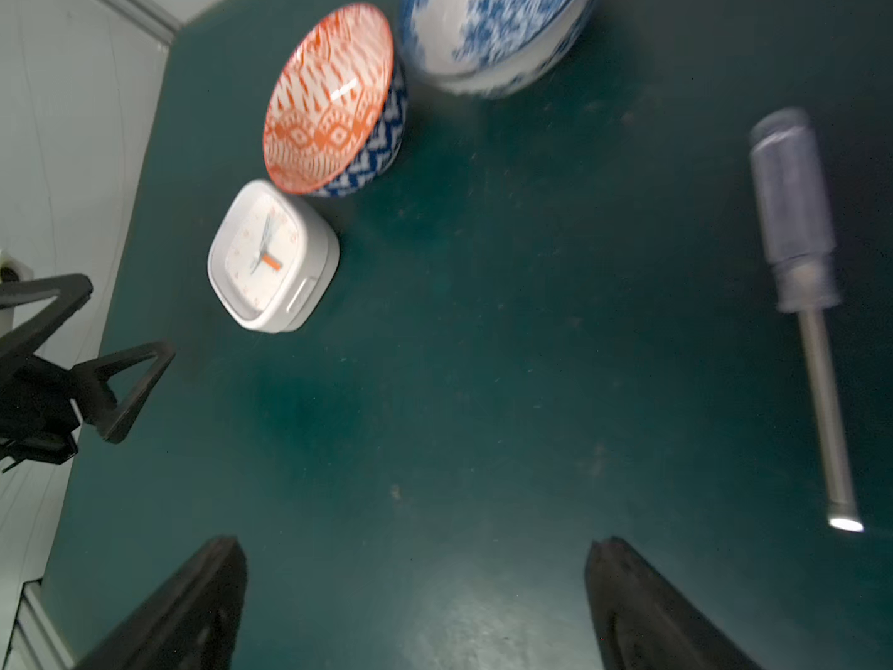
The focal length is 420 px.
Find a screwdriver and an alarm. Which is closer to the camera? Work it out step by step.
Screwdriver: at (788, 173), depth ~ 17.3 cm
Alarm: at (273, 252), depth ~ 31.7 cm
Depths: 17.3 < 31.7
Answer: screwdriver
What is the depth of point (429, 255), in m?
0.274
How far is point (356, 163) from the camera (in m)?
0.261
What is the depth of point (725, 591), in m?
0.162
